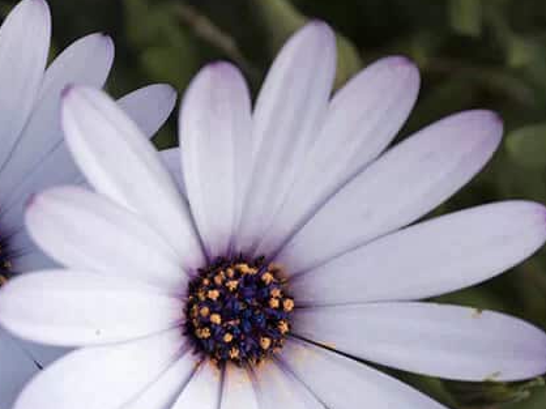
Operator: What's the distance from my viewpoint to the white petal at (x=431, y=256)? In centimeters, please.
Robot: The depth of the white petal at (x=431, y=256) is 21cm.
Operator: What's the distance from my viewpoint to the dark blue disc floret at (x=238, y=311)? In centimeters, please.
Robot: The depth of the dark blue disc floret at (x=238, y=311) is 21cm.
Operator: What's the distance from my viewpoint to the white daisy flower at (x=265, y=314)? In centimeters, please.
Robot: The depth of the white daisy flower at (x=265, y=314) is 22cm.
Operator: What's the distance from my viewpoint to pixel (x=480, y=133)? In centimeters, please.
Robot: The depth of pixel (x=480, y=133) is 20cm.
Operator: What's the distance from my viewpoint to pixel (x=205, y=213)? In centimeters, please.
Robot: The depth of pixel (x=205, y=213) is 21cm.
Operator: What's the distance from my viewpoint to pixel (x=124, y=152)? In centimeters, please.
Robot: The depth of pixel (x=124, y=152) is 19cm.
